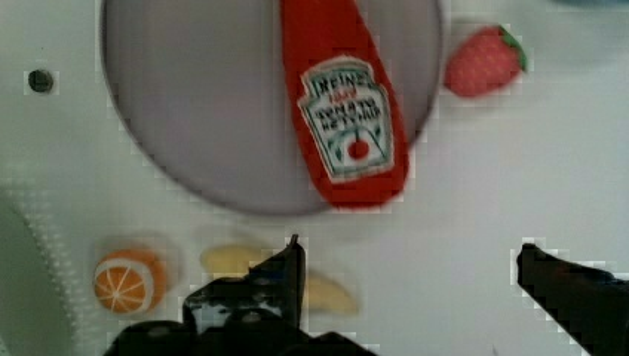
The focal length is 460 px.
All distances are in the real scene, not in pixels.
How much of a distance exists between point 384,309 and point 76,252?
0.240 metres

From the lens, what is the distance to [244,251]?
0.345 m

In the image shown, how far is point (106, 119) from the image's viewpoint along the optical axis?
347 millimetres

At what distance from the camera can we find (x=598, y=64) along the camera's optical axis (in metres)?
0.367

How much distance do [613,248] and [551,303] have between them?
0.842ft

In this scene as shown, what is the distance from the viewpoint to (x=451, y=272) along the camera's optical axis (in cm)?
33.8

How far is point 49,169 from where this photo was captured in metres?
0.347

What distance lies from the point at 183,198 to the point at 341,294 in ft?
0.457

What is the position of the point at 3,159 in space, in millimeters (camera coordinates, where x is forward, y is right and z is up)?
(341, -237, 10)

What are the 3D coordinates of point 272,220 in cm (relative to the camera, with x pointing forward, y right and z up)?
(34.6, -3.8, -3.6)

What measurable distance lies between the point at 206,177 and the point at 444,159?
0.592 feet

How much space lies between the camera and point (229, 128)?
344 mm

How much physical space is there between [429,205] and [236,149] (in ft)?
0.496

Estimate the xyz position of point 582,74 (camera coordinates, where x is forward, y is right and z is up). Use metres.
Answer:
(0.367, 0.208, 0.079)

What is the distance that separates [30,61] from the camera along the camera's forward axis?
0.349m

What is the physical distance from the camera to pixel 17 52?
0.348m

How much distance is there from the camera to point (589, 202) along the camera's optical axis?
1.155 feet

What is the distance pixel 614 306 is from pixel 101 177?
0.337m
